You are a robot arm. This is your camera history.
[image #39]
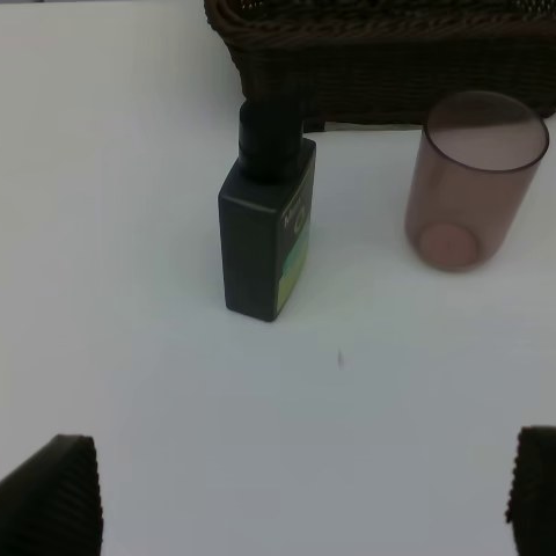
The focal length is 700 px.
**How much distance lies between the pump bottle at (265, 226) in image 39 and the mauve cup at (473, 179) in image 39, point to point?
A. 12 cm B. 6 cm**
A

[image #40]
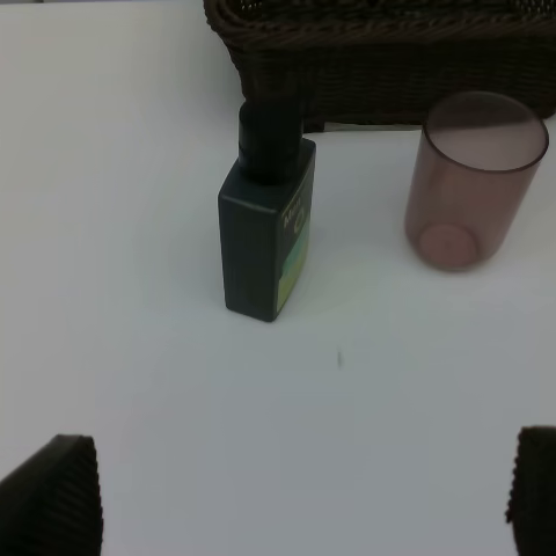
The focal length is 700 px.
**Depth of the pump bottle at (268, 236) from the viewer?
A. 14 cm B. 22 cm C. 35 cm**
C

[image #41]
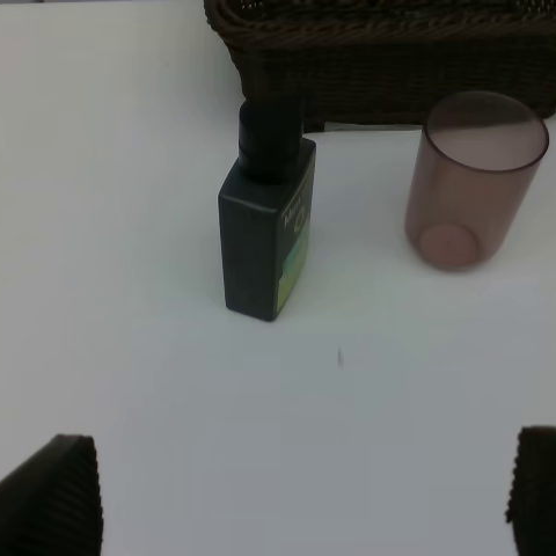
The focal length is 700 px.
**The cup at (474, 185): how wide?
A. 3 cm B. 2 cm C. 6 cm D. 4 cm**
C

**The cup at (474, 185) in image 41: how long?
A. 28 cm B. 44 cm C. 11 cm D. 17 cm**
C

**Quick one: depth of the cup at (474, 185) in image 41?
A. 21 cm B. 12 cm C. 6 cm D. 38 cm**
D

